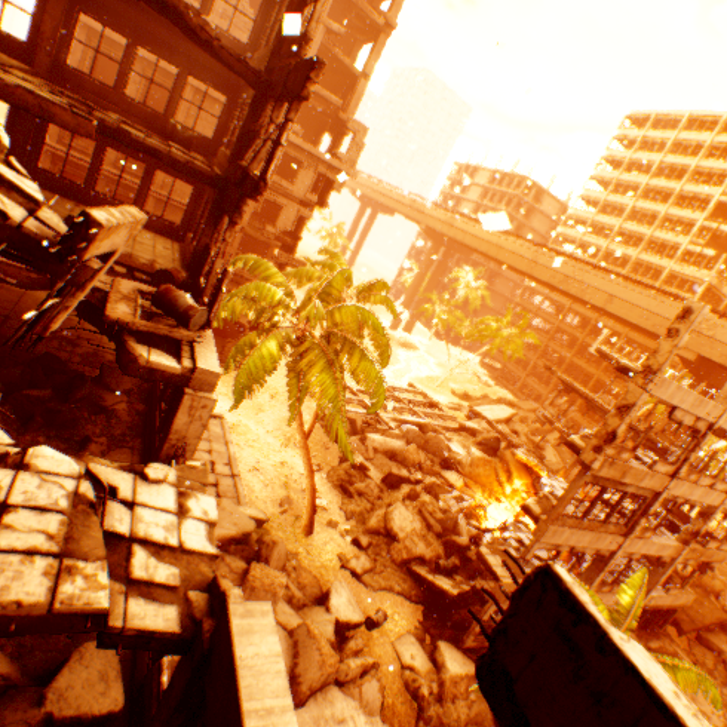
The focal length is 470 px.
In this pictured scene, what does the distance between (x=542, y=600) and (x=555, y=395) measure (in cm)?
3668

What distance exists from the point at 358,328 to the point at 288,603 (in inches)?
549

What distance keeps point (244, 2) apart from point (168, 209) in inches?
456

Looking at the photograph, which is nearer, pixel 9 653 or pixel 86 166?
pixel 9 653

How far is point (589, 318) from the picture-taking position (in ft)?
202

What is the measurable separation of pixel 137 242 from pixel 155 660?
38.0 feet

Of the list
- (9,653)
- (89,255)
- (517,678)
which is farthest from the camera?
(9,653)

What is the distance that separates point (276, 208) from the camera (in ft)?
132

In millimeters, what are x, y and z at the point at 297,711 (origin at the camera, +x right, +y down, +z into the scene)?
(-1746, 9389, 12765)

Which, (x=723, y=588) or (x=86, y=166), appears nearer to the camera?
(x=86, y=166)

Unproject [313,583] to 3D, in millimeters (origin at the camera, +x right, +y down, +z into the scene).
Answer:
(-1853, 8450, 18165)

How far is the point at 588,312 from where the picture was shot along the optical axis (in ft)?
203

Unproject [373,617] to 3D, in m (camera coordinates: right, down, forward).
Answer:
(0.40, 9.48, 17.51)

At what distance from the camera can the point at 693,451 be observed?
55.7 ft

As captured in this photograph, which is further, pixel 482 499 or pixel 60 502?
pixel 482 499

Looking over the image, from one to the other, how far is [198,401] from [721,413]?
17.8m

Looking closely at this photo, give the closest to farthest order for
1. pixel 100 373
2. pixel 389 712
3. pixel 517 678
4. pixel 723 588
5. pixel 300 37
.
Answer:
1. pixel 517 678
2. pixel 300 37
3. pixel 100 373
4. pixel 389 712
5. pixel 723 588

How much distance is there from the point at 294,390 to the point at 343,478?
8.80 meters

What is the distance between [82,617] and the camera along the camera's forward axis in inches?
167

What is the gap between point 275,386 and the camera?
3497 cm

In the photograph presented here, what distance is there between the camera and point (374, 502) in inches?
962

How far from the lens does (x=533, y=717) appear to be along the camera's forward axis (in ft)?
6.16

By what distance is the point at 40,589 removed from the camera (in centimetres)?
413
